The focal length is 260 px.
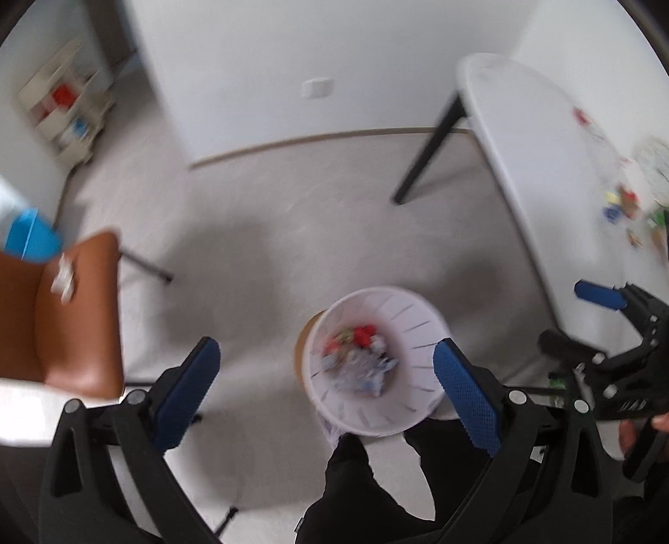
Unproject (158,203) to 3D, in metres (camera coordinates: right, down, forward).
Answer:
(-0.824, -0.320, 1.009)

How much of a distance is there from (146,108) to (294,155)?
1.296 metres

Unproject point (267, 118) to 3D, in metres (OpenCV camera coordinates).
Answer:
(-0.290, -0.671, 0.989)

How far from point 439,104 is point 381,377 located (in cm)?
133.6

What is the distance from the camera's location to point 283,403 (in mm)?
817

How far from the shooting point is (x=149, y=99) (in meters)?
1.278

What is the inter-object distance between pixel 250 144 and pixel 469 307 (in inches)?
48.32

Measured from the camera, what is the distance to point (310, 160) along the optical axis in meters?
1.160

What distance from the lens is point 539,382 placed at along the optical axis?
0.922 meters

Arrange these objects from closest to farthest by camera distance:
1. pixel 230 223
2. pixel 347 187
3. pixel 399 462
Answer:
pixel 399 462 < pixel 230 223 < pixel 347 187

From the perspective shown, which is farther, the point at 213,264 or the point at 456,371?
the point at 213,264

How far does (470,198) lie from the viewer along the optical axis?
120.6cm

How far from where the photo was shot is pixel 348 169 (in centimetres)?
116.6

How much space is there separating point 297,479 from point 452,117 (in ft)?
4.222

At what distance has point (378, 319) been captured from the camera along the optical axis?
565 mm

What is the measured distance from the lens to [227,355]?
2.783 feet

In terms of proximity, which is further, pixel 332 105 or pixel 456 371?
pixel 332 105

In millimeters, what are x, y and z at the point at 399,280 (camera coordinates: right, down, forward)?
(254, 34, 1009)

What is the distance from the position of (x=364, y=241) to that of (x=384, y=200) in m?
0.230

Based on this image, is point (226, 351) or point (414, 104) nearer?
point (226, 351)

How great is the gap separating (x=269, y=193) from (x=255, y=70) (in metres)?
0.533

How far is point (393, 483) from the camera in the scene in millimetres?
745

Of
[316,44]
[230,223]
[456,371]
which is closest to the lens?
[456,371]
